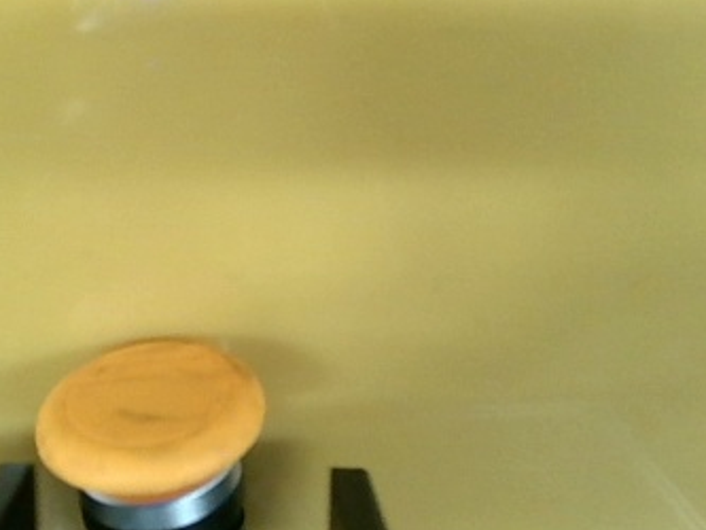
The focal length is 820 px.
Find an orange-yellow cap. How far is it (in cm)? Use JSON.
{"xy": [153, 416], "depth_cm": 14.0}
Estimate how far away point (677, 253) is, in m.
0.16
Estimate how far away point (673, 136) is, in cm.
15.5
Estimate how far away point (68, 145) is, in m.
0.15
